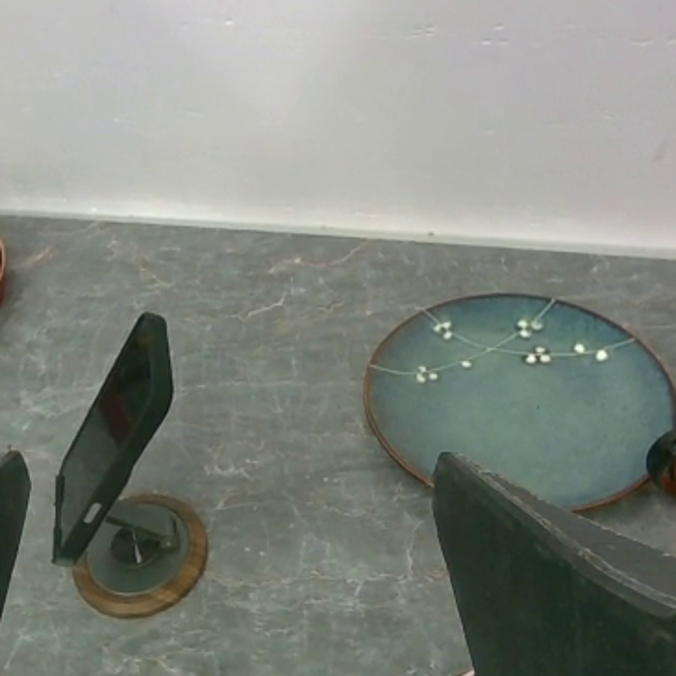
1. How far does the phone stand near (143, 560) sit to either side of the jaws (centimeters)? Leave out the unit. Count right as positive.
-6
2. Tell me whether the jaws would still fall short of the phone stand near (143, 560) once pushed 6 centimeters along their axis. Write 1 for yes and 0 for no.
1
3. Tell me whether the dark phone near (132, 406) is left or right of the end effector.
left
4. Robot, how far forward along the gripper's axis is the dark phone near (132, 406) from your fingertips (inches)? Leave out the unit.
6
